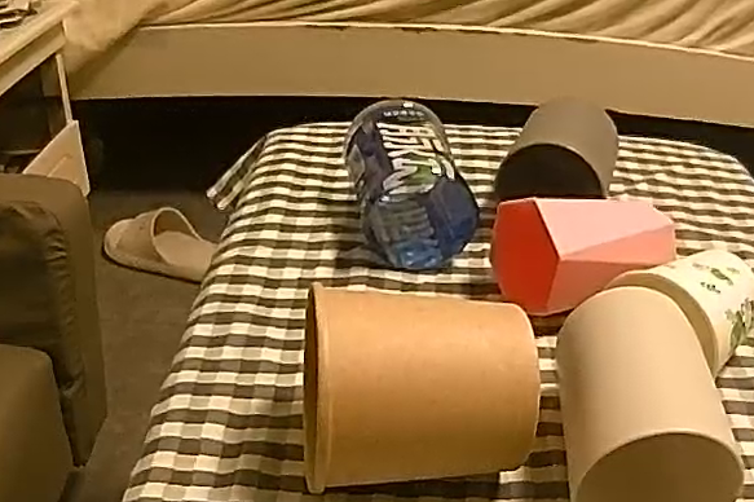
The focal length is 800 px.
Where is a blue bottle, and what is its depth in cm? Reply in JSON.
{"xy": [417, 202], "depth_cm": 44.1}
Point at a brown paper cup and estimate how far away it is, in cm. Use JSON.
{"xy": [417, 383], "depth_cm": 29.4}
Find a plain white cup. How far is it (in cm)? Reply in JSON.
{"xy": [655, 465], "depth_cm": 28.4}
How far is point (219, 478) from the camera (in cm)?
34.3
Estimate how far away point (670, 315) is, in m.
0.33
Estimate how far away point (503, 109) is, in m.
1.42
